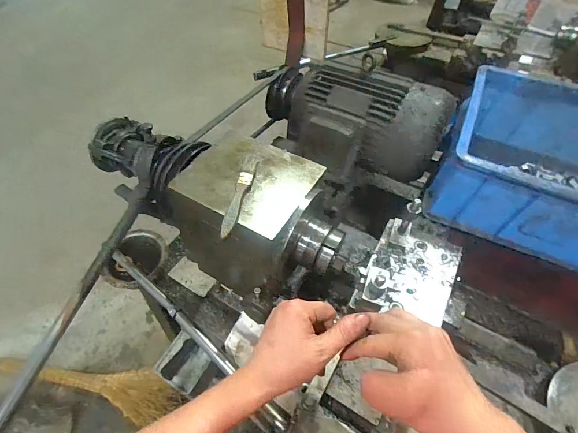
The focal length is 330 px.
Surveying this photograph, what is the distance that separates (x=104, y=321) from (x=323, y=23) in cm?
138.9

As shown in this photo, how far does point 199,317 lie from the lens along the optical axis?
0.65 metres

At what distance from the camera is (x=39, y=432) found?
3.519 feet

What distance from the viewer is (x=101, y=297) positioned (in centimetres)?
144.7

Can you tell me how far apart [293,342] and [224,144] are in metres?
0.33

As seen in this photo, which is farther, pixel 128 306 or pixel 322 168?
pixel 128 306

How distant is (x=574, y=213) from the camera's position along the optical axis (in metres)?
0.51

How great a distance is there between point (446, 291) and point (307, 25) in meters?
0.72

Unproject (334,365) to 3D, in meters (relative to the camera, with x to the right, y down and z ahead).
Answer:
(0.056, 0.192, 0.432)

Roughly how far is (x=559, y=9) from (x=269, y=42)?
2204 mm

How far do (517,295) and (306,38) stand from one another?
76.8 centimetres

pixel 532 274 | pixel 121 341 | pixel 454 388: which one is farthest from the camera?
pixel 121 341

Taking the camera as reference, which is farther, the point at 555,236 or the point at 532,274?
the point at 532,274

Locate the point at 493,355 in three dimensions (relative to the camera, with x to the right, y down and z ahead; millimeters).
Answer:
(304, 210, 532)

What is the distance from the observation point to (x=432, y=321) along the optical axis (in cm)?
46.9

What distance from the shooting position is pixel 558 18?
218.8 centimetres

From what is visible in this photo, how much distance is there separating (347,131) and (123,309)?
4.127 feet

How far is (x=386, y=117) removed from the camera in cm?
65.0

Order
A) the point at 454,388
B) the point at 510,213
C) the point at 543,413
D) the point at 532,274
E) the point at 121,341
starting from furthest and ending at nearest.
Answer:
1. the point at 121,341
2. the point at 532,274
3. the point at 510,213
4. the point at 543,413
5. the point at 454,388

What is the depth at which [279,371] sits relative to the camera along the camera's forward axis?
0.953 feet

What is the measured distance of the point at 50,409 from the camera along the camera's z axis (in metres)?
1.12

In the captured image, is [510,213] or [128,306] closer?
[510,213]

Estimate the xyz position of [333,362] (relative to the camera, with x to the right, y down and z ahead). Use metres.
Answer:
(0.055, 0.188, 0.433)
